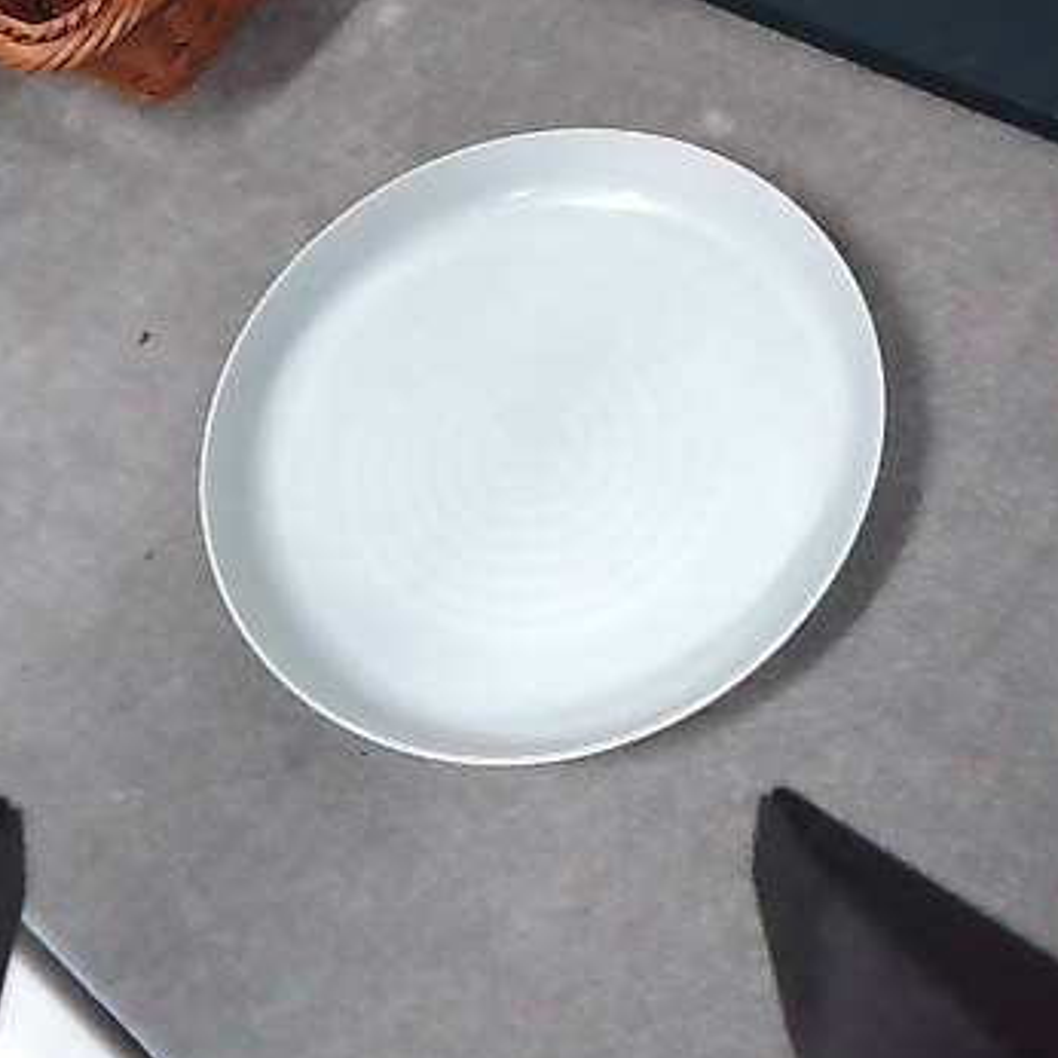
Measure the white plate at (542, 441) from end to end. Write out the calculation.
Real size ≈ 18.5 cm
Endpoints: (226, 604), (858, 288)
Size in pixels = sqrt((858 - 226)^2 + (604 - 288)^2) = 707 px
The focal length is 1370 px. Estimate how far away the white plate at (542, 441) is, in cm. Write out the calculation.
Distance = focal length * real size / size in pixels = 1370 * 18.5 / 707 = 35.8 cm
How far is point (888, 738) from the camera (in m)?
0.32
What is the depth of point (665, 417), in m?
0.37
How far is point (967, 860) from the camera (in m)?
0.31
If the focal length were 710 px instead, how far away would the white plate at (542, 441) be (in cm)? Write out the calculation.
Distance = focal length * real size / size in pixels = 710 * 18.5 / 707 = 18.6 cm
